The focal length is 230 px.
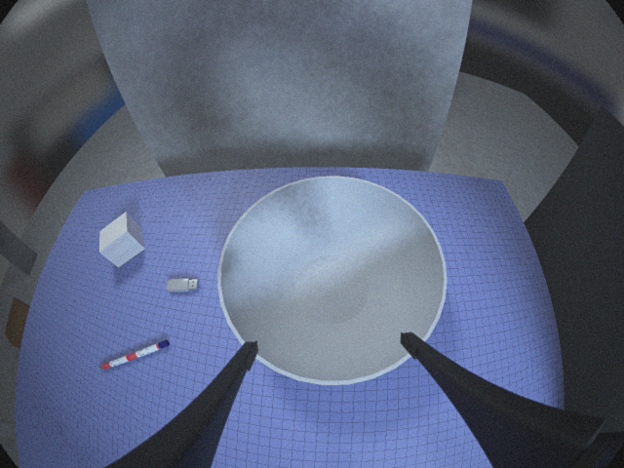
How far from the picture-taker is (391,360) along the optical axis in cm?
15.0

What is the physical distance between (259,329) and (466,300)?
0.225m

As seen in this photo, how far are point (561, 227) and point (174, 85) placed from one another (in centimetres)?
103.3

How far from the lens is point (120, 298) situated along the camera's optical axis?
0.242m

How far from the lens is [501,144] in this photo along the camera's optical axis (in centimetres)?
168.2

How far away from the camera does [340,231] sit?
0.266 metres

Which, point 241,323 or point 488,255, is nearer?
point 241,323

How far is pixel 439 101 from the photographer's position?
0.501m

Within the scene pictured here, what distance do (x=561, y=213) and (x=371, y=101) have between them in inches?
21.39

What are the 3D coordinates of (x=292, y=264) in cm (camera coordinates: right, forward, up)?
(-2.1, 25.6, -3.4)

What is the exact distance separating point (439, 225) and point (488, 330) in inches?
5.90

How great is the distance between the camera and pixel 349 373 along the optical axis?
0.151m

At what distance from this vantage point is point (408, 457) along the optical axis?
135 mm

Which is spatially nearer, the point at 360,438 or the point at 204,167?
the point at 360,438

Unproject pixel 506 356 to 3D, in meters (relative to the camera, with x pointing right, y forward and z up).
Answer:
(0.222, 0.175, -0.140)

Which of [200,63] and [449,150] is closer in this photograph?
[200,63]

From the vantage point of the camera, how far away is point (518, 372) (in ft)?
0.523
